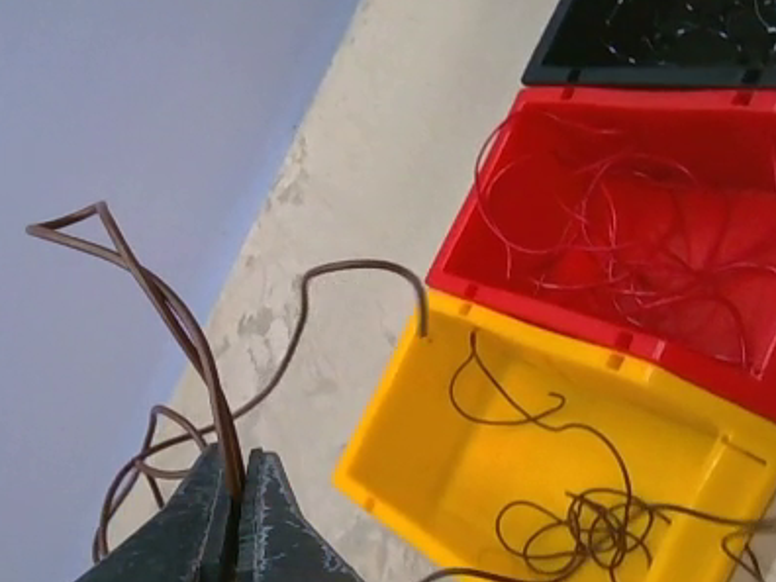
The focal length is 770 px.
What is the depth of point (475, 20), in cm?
57.9
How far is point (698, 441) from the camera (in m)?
0.353
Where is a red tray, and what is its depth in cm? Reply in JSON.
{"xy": [706, 234], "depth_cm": 38.6}
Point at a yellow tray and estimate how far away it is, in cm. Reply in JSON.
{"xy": [436, 473], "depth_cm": 44.7}
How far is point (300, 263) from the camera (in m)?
0.642
